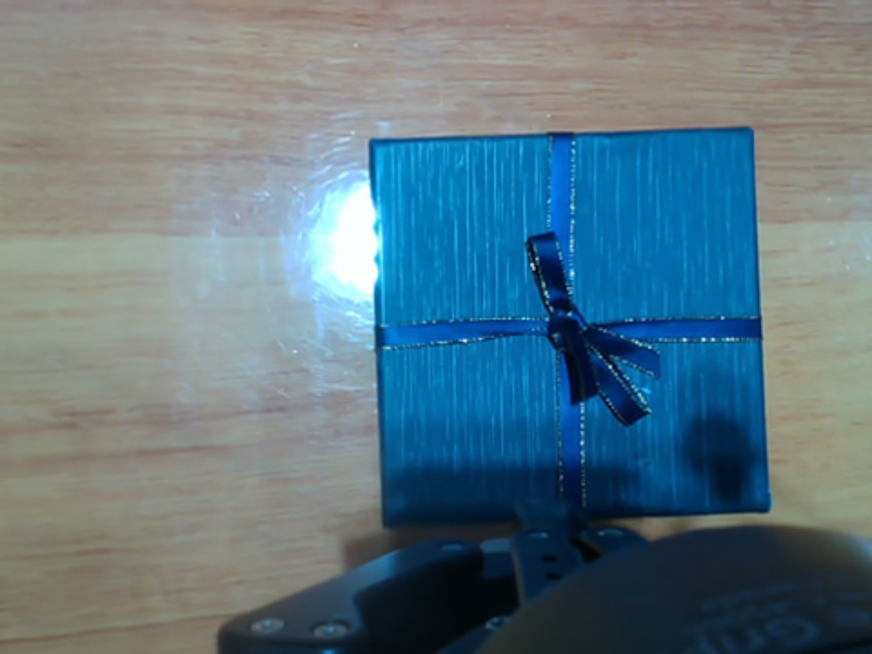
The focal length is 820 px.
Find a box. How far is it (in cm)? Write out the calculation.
Pixel: (567, 260)
Opposite edges: (377, 333), (758, 318)
Size in the image = √((758 − 377)² + (333 − 318)²) = 381 px
Real size ≈ 14.8 cm
Depth = focal length × real size ÷ size in the image = 820 × 14.8 ÷ 381 = 31.9 cm
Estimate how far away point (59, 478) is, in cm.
38.6
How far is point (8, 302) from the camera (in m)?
0.387
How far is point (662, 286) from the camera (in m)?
0.318
